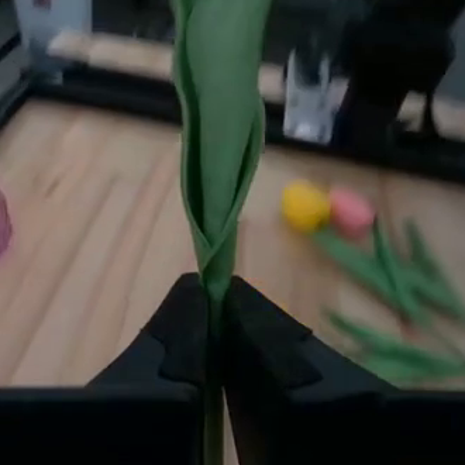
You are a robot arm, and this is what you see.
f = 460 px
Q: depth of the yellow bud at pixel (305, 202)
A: 0.383 meters.
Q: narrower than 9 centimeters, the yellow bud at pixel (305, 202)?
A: Yes
